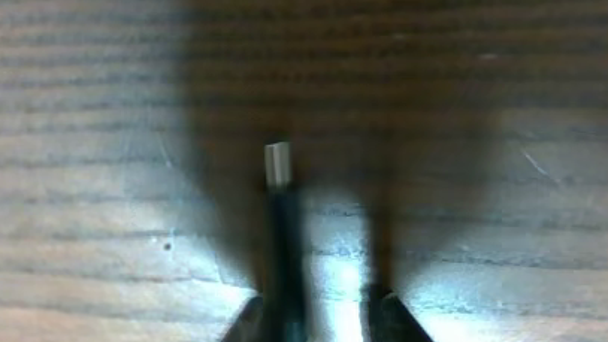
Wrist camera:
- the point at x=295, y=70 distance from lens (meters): 0.075
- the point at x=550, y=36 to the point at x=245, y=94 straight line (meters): 0.047
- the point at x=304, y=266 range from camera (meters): 0.092
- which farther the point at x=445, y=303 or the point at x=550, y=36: point at x=445, y=303
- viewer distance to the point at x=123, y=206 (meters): 0.090
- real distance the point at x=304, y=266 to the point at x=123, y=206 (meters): 0.036
